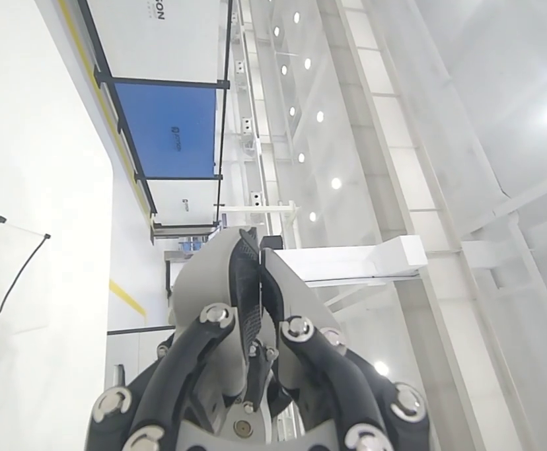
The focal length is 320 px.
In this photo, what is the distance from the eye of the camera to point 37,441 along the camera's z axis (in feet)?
0.991

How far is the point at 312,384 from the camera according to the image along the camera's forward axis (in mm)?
79

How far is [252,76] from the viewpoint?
600.2cm

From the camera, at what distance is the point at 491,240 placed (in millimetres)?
3003

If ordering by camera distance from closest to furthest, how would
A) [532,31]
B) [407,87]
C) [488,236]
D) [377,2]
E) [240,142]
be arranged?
[532,31], [488,236], [407,87], [377,2], [240,142]

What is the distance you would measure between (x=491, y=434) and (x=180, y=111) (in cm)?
394.6

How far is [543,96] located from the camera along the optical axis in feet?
8.274

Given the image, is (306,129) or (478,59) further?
(306,129)

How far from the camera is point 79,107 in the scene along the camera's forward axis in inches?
20.16

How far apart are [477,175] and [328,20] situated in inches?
145.25

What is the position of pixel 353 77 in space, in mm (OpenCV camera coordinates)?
(1199, -2231, 4758)

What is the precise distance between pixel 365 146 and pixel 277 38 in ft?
11.034

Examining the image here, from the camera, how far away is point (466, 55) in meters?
3.184

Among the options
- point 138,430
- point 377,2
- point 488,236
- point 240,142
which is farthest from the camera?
point 240,142

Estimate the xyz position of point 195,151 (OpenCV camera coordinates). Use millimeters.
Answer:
(-845, -785, 3207)

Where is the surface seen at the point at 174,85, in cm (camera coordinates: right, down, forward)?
(-83.6, -117.1, 255.0)

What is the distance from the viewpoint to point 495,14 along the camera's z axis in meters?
2.858

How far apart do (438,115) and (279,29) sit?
13.459 feet

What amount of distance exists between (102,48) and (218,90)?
35.93 inches

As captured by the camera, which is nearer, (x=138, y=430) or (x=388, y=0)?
(x=138, y=430)

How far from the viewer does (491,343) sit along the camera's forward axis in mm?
2815

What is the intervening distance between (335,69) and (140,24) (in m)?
3.461

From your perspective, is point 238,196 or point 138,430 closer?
point 138,430
